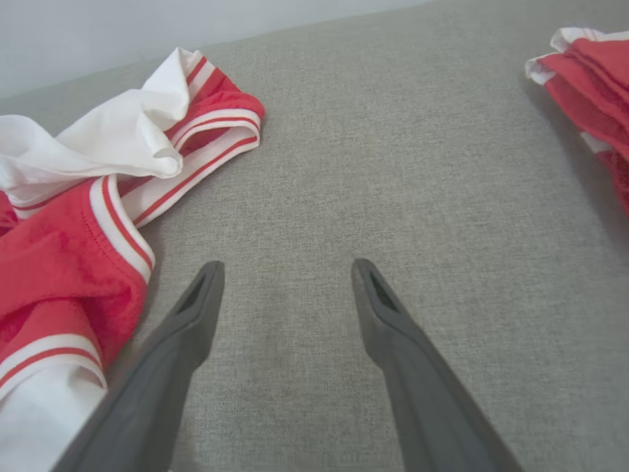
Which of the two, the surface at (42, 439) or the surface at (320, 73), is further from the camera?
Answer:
the surface at (320, 73)
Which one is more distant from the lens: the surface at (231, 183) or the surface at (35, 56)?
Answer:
the surface at (35, 56)
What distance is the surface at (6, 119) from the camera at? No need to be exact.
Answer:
15 cm
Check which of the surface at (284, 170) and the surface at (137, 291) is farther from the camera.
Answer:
the surface at (284, 170)
